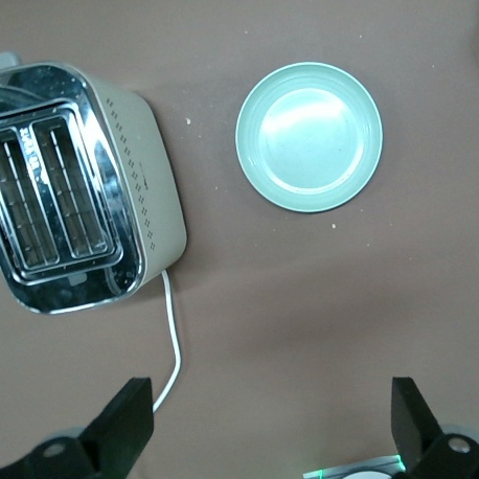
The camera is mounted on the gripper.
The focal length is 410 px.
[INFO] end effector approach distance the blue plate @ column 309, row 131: 415mm
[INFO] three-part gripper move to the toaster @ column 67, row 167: left: 237mm; up: 107mm; forward: 273mm
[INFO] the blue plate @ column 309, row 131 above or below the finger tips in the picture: above
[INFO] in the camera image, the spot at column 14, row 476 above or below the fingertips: below
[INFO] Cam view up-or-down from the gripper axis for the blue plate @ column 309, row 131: up
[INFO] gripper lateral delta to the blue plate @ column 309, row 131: right: 23mm
